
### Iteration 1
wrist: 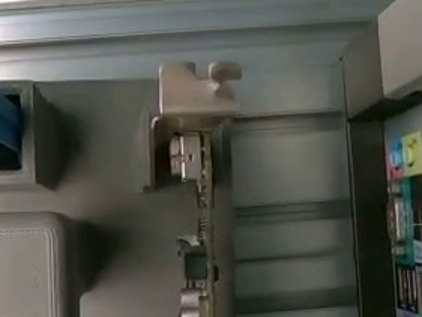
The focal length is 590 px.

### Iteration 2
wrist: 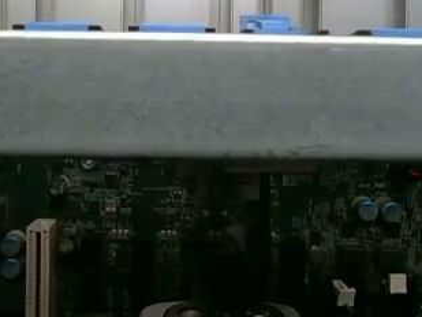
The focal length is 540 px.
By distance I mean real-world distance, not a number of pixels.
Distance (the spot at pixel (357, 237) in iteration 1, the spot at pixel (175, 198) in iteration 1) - 8 cm.
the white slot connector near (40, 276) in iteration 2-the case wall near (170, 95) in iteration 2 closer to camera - The case wall.
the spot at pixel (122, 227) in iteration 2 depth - 23 cm.
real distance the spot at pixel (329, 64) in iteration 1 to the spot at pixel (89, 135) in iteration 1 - 11 cm.
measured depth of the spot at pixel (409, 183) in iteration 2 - 23 cm.
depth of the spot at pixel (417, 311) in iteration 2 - 24 cm.
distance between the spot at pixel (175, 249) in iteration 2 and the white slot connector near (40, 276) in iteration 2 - 5 cm.
